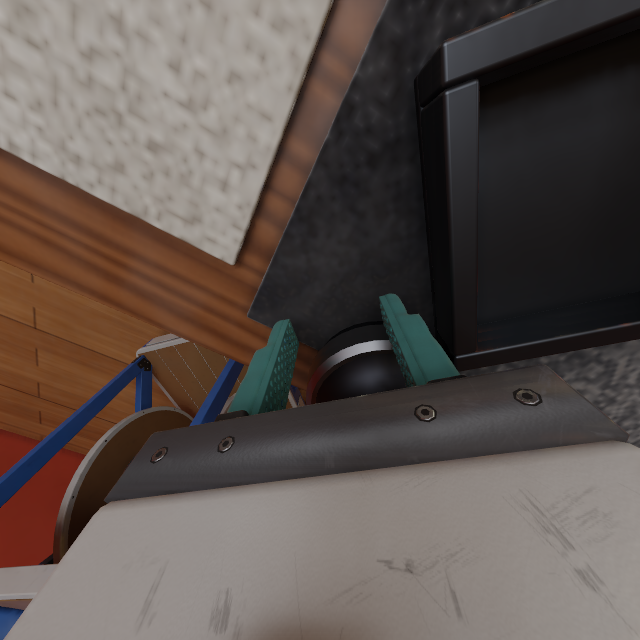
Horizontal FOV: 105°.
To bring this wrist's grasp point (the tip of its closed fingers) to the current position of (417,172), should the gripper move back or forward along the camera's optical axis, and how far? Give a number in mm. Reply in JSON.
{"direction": "back", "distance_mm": 25}

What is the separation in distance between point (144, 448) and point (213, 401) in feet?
1.940

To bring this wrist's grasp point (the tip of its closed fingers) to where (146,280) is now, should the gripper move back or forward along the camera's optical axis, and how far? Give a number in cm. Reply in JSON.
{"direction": "forward", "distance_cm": 2.0}

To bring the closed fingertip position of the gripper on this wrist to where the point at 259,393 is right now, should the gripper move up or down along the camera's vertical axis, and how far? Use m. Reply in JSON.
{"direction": "down", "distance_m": 0.029}

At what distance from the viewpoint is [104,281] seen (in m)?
0.174

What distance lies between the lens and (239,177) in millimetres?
133

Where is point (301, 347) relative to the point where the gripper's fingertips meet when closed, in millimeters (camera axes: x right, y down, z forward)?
(-25, 21, 41)

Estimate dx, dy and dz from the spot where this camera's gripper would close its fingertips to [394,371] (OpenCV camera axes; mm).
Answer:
(31, 28, -17)

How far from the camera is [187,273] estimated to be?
6.61 inches

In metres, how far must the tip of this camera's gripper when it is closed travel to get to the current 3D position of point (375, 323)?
0.032

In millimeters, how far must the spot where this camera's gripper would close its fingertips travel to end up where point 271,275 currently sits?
52

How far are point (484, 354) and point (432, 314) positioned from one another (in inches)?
1.54

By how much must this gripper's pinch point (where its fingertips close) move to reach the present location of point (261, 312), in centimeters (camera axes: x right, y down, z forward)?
(-5.2, -0.6, 1.9)

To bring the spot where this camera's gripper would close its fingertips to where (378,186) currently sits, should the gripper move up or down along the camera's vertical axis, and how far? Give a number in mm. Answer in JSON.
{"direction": "up", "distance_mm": 73}

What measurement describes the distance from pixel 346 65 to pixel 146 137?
10.6 cm

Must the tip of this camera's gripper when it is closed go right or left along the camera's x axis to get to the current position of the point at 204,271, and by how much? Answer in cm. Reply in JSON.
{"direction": "left", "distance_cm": 9.0}

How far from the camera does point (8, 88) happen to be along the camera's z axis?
0.392 ft

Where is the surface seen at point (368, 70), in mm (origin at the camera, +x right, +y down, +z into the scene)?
(22, -112, 109)

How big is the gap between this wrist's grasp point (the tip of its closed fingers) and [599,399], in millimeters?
227

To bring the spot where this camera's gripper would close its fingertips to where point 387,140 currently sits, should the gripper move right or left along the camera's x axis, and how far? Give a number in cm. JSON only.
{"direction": "right", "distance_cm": 2.3}
